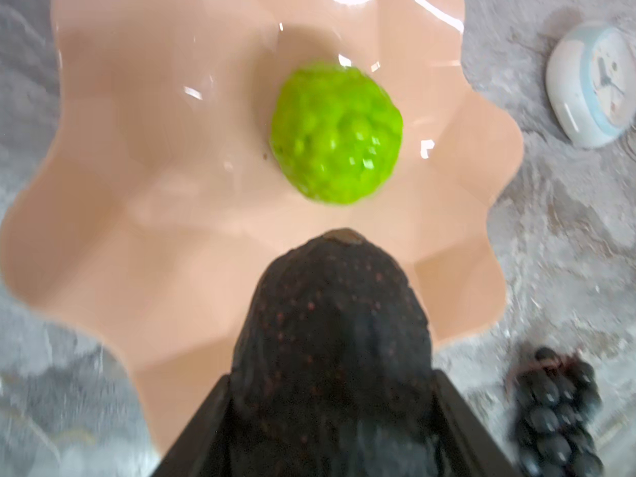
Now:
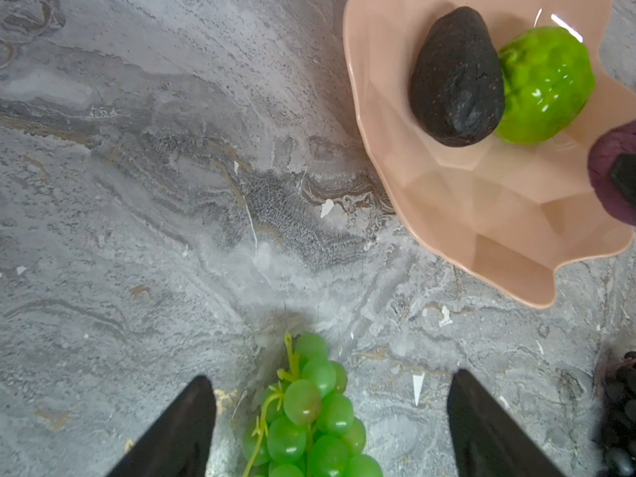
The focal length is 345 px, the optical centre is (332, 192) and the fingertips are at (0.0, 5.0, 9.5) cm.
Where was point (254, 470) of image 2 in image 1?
out of view
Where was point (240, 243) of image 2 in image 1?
[34, 467]
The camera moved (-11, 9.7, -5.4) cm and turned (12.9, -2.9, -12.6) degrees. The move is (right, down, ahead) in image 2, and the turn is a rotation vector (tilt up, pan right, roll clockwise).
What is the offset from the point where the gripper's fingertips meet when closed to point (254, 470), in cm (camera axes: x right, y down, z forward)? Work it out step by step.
Match in image 1: out of view, so can't triangulate
Estimated depth ~ 16.9 cm
Right of the camera ~ -3.8 cm
Down from the camera ~ 12.8 cm
Offset = (right, down, depth) - fingertips = (-3.8, 12.8, 16.9) - (0.0, 5.0, 9.5) = (-3.8, 7.8, 7.4) cm
If I closed now, would that point be between the fingertips? no
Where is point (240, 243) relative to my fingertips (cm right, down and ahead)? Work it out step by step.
Match in image 1: (34, 467)
Lens distortion: small
Corrected for the turn = (34, 467) rotated by (-12.9, 2.9, 12.6) degrees = (-64, 512)
Disparity in x = -64 - 240 = -304 px
Pixels from centre = -64 - 332 = -396 px
Depth = (focal length * move right - pixels from centre * move ahead) / disparity = (345 * (-11) - (-396) * (-5.4)) / (-304) = (-3795 - 2138.4) / (-304) = -5933.4 / (-304) = 19.5 cm
Right of the camera ~ -5.2 cm
Down from the camera ~ 2.7 cm
Offset = (right, down, depth) - fingertips = (-5.2, 2.7, 19.5) - (0.0, 5.0, 9.5) = (-5.2, -2.3, 10.0) cm
If I closed now, would that point be between the fingertips? no
